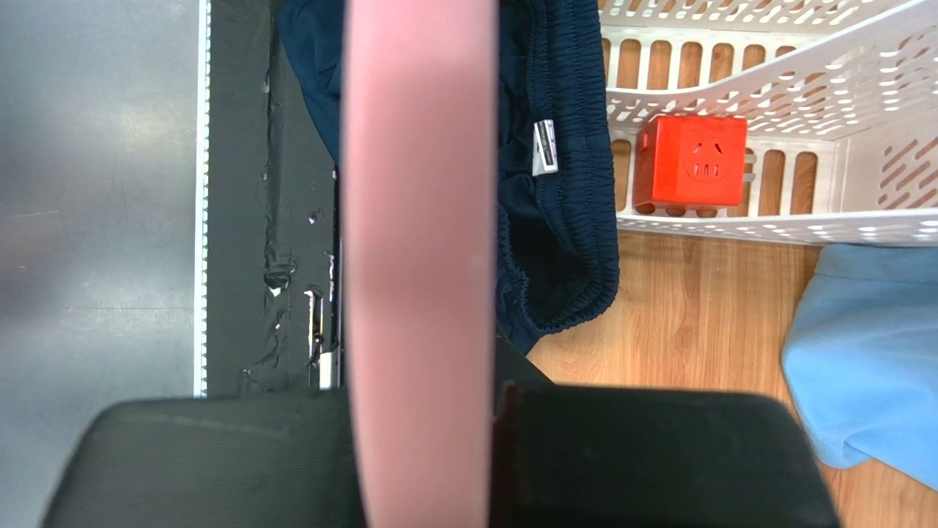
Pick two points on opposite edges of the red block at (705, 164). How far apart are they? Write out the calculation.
True span ≈ 7.1 cm
Edges: (636, 162), (743, 166)
Span in the image = √((743 - 636)² + (166 - 162)²) = 107 px
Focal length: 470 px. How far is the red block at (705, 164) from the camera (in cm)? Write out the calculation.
Depth = focal length × true span / span in the image = 470 × 7.1 / 107 = 31.2 cm
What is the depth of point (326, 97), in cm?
36.6
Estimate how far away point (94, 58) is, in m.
0.425
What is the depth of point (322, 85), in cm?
36.2
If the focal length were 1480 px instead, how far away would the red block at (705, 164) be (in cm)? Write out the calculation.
Depth = focal length × true span / span in the image = 1480 × 7.1 / 107 = 98.2 cm
